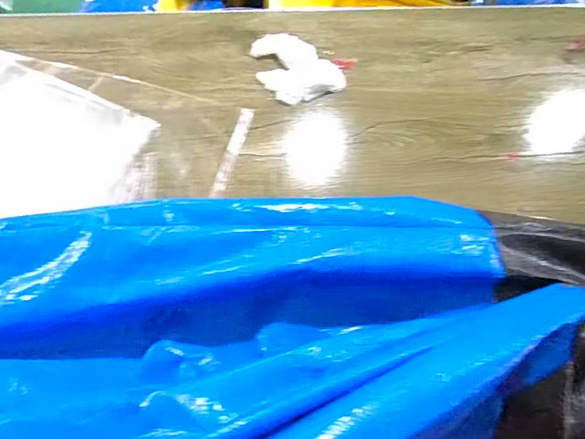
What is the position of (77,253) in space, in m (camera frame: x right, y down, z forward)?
(-0.201, 0.032, 0.399)

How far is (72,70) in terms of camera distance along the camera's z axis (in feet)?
1.86

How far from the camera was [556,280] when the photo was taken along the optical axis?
395mm

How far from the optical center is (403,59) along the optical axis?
57.4 cm

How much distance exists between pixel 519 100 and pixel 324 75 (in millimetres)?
257

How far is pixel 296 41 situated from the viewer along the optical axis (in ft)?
1.92

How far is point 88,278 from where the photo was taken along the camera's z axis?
0.39 meters

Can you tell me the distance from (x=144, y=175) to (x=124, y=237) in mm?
116

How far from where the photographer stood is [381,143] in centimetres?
52.8

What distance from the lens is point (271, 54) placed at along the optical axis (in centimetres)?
57.6

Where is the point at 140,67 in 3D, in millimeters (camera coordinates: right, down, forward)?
(-204, -204, 574)

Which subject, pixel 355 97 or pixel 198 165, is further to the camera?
pixel 355 97

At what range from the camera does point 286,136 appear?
53.1cm

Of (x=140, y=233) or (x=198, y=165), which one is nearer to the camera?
(x=140, y=233)

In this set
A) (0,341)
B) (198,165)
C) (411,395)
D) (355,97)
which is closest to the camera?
(411,395)

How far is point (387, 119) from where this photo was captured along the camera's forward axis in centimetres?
54.4

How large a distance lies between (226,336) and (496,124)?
41.6 cm

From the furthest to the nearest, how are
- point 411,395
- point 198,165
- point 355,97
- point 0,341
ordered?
1. point 355,97
2. point 198,165
3. point 0,341
4. point 411,395

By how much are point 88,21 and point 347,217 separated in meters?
0.48

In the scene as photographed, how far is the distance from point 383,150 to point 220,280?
10.07 inches

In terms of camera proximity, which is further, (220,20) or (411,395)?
(220,20)

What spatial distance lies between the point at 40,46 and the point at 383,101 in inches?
18.65

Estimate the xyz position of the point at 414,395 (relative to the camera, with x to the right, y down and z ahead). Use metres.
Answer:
(0.073, 0.105, 0.255)
